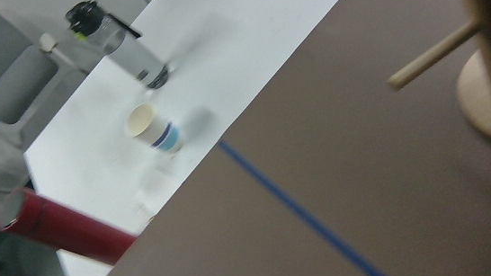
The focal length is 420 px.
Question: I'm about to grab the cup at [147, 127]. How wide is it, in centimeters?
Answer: The width of the cup at [147, 127] is 5.8 cm.

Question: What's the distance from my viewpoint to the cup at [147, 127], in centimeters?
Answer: The cup at [147, 127] sits 74.1 cm from the camera.

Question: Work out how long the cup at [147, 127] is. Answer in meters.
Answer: A ruler laid along the cup at [147, 127] would read about 0.117 m.

